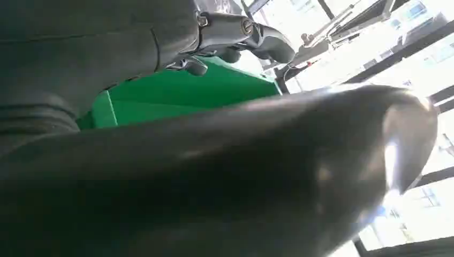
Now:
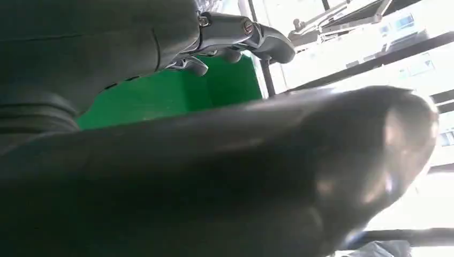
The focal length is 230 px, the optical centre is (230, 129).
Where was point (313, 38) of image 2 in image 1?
[325, 48]
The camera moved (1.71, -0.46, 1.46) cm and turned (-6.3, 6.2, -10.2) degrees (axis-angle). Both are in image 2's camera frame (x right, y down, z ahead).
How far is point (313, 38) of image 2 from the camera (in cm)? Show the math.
In image 1: (325, 48)
Lens distortion: small
Corrected for the turn = (325, 48) rotated by (6.3, -6.2, 10.2) degrees = (315, 39)
Parallax in x = 315 - 313 = 2 px, too small to triangulate
Depth by eye ≈ 176.7 cm
